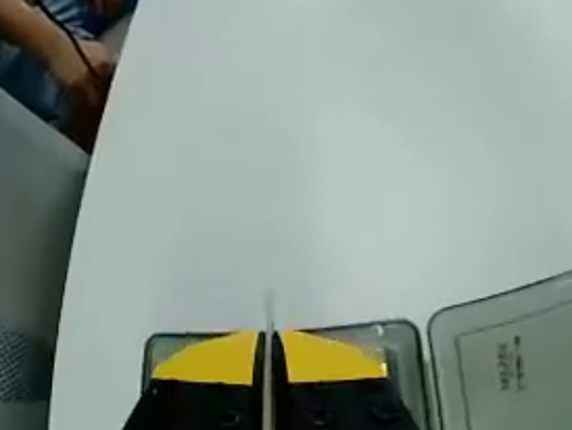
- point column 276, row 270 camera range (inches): 9.6
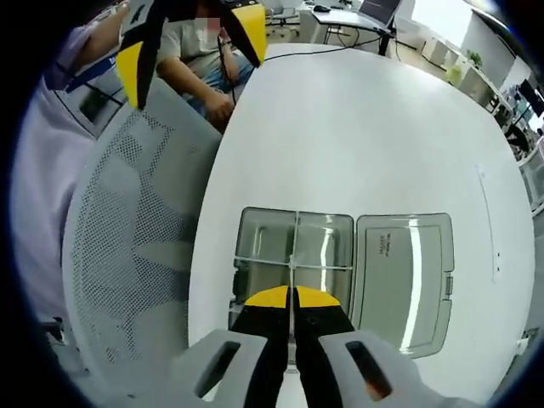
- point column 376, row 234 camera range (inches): 6.7
